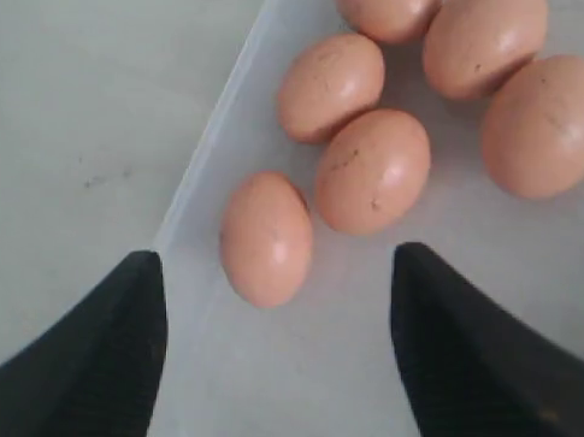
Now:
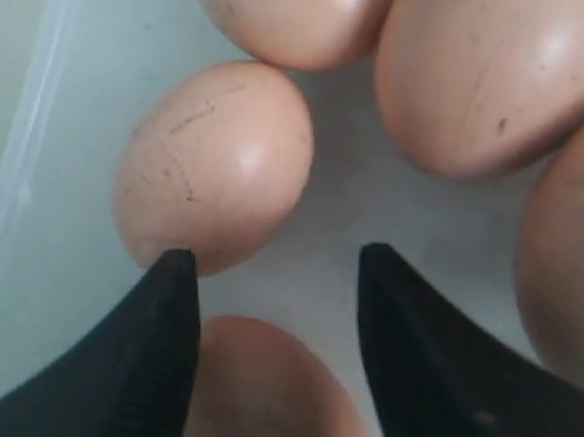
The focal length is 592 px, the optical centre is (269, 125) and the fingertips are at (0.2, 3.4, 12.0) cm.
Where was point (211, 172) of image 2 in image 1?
[336, 79]
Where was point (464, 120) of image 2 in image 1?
[460, 64]
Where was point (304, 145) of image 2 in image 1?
[381, 75]
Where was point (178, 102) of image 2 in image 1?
[323, 46]
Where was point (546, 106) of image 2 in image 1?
[499, 61]
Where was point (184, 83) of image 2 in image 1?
[325, 39]
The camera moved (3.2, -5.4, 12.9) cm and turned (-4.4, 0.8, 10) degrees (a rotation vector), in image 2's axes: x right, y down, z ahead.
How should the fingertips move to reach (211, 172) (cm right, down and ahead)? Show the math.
In image 1: (336, 79)
Lens distortion: small
With the camera's turn undone = (336, 79) rotated by (4.4, -0.8, -10) degrees = (315, 23)
Parallax in y = 23 − 172 = -149 px
Pixels from centre = 23 − 125 = -102 px
Depth = (focal length × move down − pixels from centre × move ahead) / parallax = (592 × (-5.4) − (-102) × 12.9) / (-149) = (-3196.8 − (-1315.8)) / (-149) = -1881 / (-149) = 12.6 cm
Right of the camera = (x − centre x) × depth / focal length = (211 − 269) × 12.6 / 592 = -1.2 cm
Down from the camera = (y − centre y) × depth / focal length = (172 − 125) × 12.6 / 592 = 1.0 cm
From the fingertips = (right, down, depth) − fingertips = (-1.2, 1.0, 12.6) − (0.2, 3.4, 12.0) = (-1.4, -2.4, 0.6) cm
Between the fingers? no
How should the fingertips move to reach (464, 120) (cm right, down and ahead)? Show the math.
In image 1: (460, 64)
Lens distortion: small
With the camera's turn undone = (460, 64) rotated by (4.4, -0.8, -10) degrees = (436, -14)
Parallax in y = -14 − 120 = -134 px
Pixels from centre = -14 − 125 = -139 px
Depth = (focal length × move down − pixels from centre × move ahead) / parallax = (592 × (-5.4) − (-139) × 12.9) / (-134) = (-3196.8 − (-1793.1)) / (-134) = -1403.7 / (-134) = 10.5 cm
Right of the camera = (x − centre x) × depth / focal length = (464 − 269) × 10.5 / 592 = 3.5 cm
Down from the camera = (y − centre y) × depth / focal length = (120 − 125) × 10.5 / 592 = -0.1 cm
From the fingertips = (right, down, depth) − fingertips = (3.5, -0.1, 10.5) − (0.2, 3.4, 12.0) = (3.3, -3.5, -1.5) cm
Between the fingers? no
